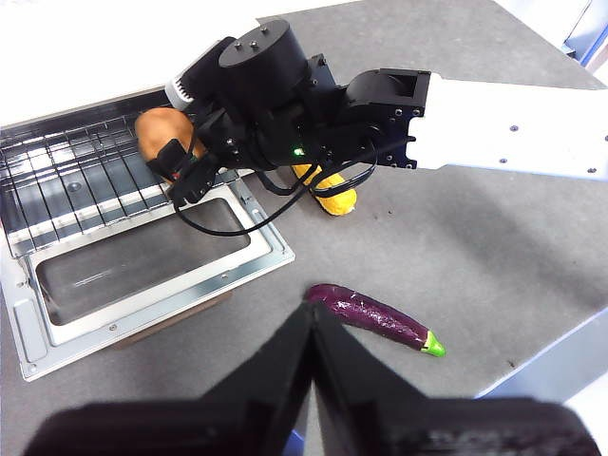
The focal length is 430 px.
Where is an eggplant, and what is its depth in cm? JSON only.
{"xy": [370, 318], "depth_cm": 48.9}
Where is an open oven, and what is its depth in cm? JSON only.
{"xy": [143, 238], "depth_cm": 54.7}
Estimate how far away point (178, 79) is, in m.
0.403
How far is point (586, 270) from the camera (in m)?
0.610
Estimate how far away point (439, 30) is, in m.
0.921
